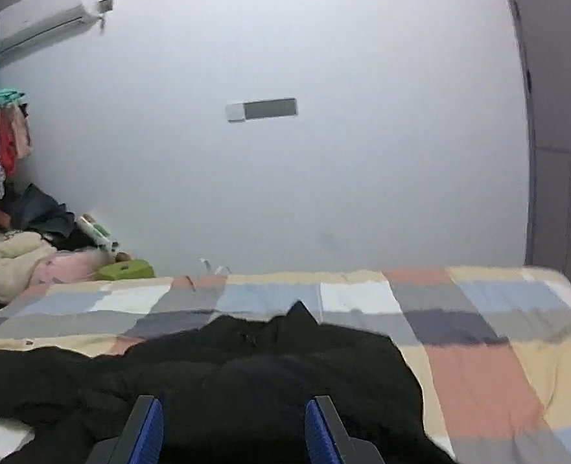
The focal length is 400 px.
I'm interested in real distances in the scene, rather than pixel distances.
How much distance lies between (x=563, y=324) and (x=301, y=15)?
1.779 m

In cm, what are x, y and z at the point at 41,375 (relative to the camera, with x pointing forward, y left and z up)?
(52.1, 39.0, -22.1)

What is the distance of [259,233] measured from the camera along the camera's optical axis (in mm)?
2069

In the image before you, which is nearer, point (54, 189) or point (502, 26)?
point (502, 26)

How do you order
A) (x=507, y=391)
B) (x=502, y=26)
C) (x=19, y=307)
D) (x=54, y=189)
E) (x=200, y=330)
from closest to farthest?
1. (x=507, y=391)
2. (x=200, y=330)
3. (x=19, y=307)
4. (x=502, y=26)
5. (x=54, y=189)

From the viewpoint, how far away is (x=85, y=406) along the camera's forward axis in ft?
1.444

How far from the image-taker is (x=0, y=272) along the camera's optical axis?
1.641 metres

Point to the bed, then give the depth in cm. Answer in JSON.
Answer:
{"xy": [556, 389], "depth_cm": 50.6}

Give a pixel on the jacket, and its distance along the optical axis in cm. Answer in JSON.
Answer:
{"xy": [265, 382], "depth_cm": 44.7}

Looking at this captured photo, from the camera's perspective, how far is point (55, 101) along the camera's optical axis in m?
1.988

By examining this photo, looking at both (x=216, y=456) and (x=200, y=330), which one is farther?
(x=200, y=330)

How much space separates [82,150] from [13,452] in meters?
1.980

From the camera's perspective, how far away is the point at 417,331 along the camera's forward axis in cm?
74.6

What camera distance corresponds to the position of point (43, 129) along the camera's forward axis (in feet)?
6.639

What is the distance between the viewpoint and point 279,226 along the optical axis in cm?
205.6

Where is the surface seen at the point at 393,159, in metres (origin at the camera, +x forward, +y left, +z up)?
(1.936, -0.542, 0.373)

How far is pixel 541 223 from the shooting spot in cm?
178.5

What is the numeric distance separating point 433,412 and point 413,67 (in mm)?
1769

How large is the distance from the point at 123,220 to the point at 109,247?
174mm
